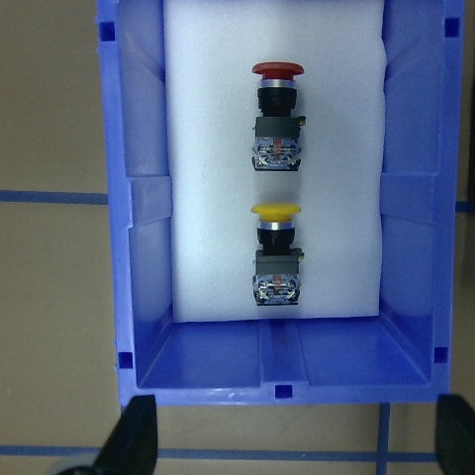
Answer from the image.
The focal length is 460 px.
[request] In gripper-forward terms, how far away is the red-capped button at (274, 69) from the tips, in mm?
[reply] It's 186 millimeters.
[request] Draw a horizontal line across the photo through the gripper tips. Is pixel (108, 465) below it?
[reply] Yes.
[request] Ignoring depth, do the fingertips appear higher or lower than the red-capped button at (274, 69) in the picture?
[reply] In the picture, the fingertips appear lower than the red-capped button at (274, 69).
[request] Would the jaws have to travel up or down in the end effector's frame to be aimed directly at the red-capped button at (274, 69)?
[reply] It's up in the gripper's frame.
